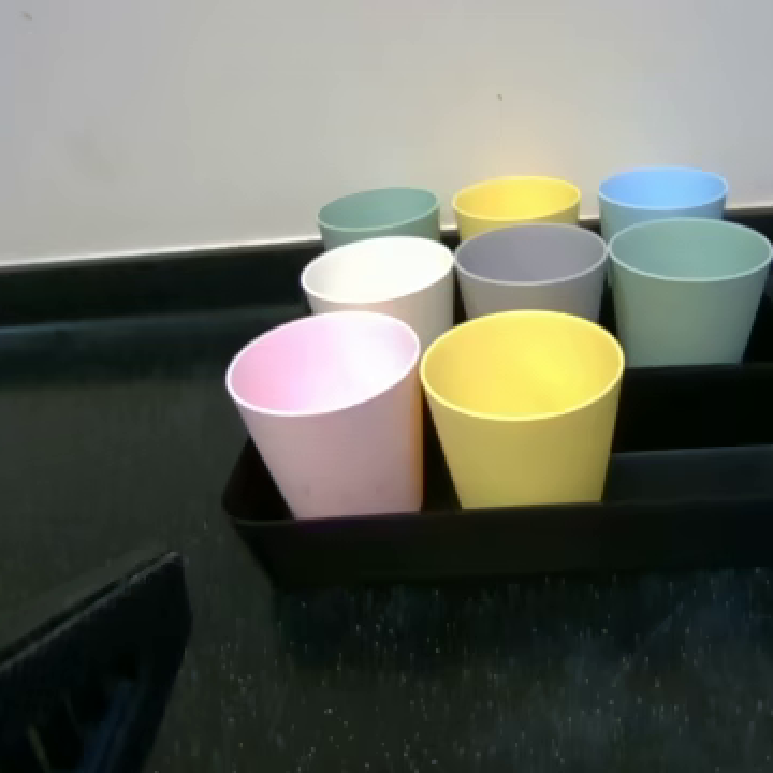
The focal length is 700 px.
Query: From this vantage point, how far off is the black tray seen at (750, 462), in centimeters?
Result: 36.9cm
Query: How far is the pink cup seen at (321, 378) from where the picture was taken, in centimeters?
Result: 34.2cm
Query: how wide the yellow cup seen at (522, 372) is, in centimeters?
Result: 7.6cm
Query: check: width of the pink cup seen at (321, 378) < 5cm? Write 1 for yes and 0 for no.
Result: 0
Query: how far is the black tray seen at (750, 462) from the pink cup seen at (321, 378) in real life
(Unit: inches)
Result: 9.0in
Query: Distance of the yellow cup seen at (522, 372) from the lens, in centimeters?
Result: 34.8cm
